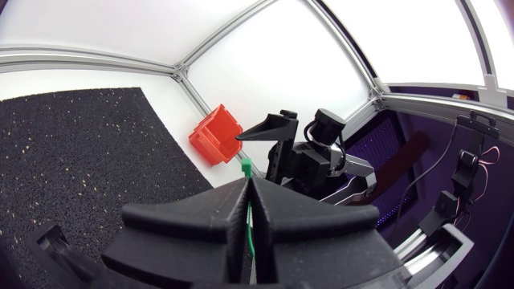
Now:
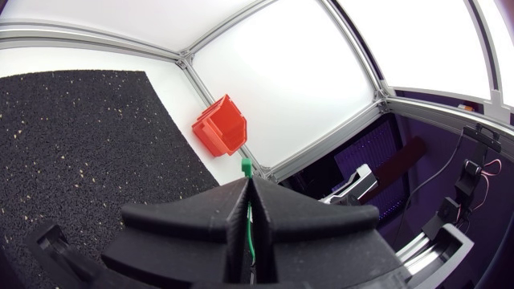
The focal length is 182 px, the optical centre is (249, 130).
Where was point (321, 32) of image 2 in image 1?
[311, 35]
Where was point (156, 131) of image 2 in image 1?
[152, 143]
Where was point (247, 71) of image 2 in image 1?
[241, 80]
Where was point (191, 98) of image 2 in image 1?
[187, 110]
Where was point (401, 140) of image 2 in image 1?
[403, 135]
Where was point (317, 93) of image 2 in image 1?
[311, 96]
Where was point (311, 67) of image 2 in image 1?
[303, 71]
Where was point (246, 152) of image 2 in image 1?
[245, 159]
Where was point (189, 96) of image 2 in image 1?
[186, 108]
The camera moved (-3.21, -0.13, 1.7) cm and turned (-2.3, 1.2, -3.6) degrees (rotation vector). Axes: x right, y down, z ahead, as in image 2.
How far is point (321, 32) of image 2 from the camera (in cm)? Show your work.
Same point in image 1: (311, 35)
Lens distortion: too large to triangulate
Estimated depth ≈ 71.7 cm
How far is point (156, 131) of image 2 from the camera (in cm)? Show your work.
Same point in image 1: (152, 143)
Lens distortion: too large to triangulate
Estimated depth ≈ 38.0 cm
